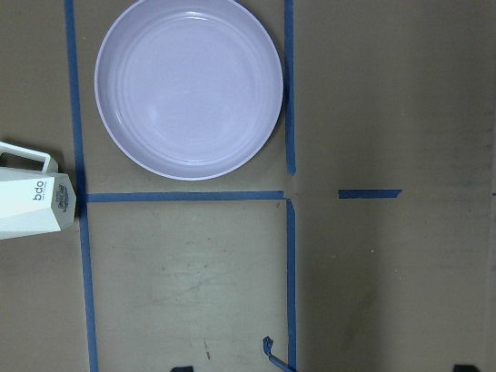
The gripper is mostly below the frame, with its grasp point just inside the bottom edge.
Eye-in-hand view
Question: How far is the plate @ (x=188, y=76) in front of your fingers, counting only the direction they point in m? Just the number.
Answer: 0.325

Question: For alignment with the plate @ (x=188, y=76), how should the TCP move across and up or down in its own frame in m?
Answer: 0.130 left / 0.179 up

